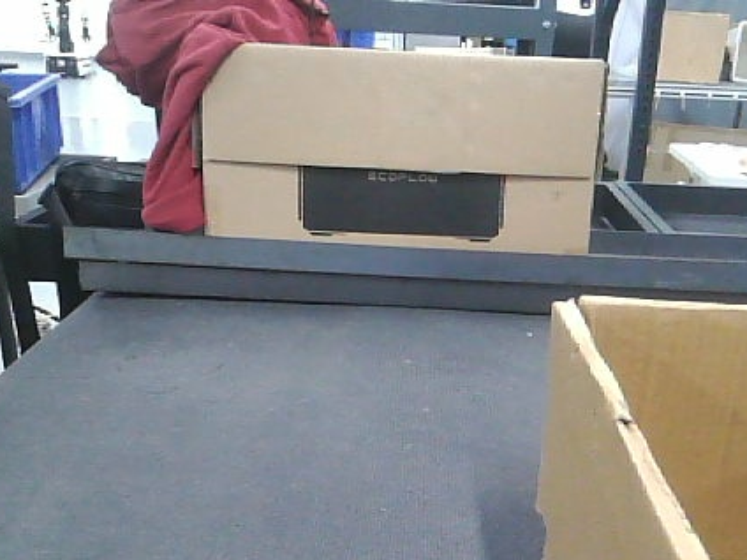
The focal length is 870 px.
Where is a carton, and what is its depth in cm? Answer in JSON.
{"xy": [328, 145], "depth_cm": 97.4}
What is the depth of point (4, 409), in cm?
77.4
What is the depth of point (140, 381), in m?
0.832
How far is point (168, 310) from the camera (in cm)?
100.0
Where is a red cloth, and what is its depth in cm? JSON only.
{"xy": [168, 44], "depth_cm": 97.3}
